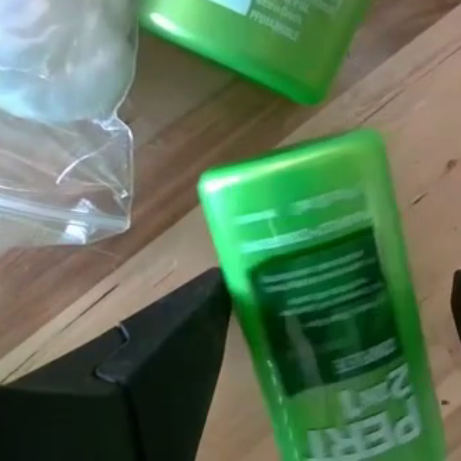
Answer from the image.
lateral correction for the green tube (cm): 0.6 left
